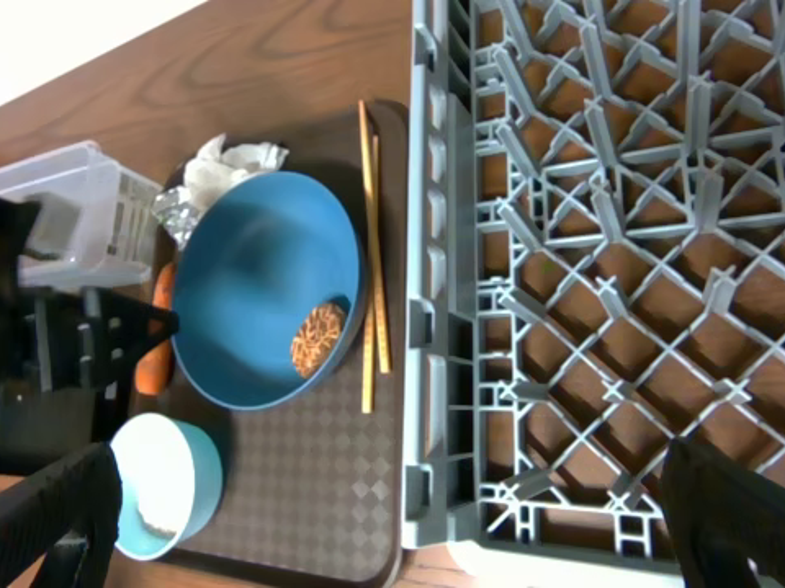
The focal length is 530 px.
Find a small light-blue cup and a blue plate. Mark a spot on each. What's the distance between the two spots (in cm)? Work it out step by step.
Small light-blue cup: at (151, 433), depth ≈ 48.1 cm
Blue plate: at (272, 262), depth ≈ 49.8 cm
Gap in the image plane ≈ 19.0 cm
Depth gap = 49.8 - 48.1 = 1.7 cm
Straight-line distance = sqrt(gap in the image plane^2 + depth gap^2) = sqrt(19.0^2 + 1.7^2) = 19.1 cm
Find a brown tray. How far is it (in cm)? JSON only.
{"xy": [305, 528], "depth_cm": 42.7}
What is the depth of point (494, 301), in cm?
37.8
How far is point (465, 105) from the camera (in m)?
0.417
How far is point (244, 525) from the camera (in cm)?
45.5
